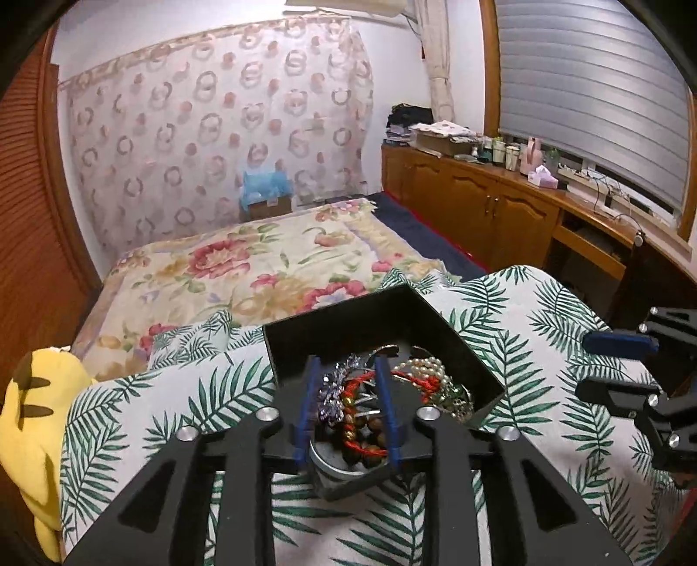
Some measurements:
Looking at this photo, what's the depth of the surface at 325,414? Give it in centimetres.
Looks like 16.5 cm.
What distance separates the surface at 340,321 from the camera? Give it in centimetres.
21.7 cm from the camera.
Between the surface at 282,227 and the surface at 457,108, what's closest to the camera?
The surface at 282,227 is nearer.
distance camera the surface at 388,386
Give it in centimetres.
Roughly 9.7 cm.
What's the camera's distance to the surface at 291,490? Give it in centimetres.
Maybe 14.6 cm.
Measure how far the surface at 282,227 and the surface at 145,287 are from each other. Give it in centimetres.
Approximately 64.4 cm.
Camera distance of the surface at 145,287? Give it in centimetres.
Roughly 79.6 cm.
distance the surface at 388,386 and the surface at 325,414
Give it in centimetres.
About 8.7 cm.
